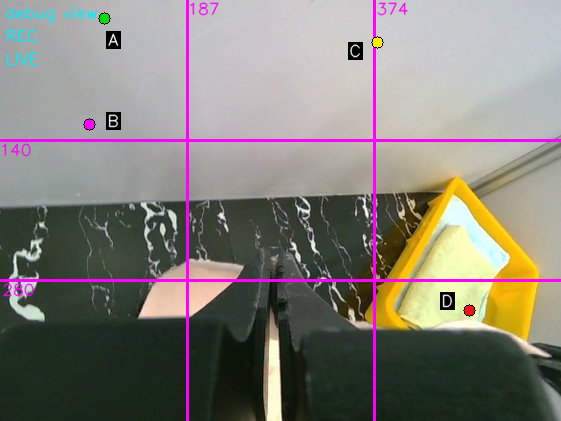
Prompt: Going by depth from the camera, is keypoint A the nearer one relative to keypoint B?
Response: yes

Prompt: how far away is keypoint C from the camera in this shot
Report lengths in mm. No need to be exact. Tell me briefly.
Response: I'd say 290 millimeters.

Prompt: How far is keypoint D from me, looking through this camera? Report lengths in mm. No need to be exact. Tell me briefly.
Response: I'd estimate 582 millimeters.

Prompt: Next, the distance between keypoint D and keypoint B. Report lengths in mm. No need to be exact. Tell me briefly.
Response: Roughly 580 millimeters in a straight line.

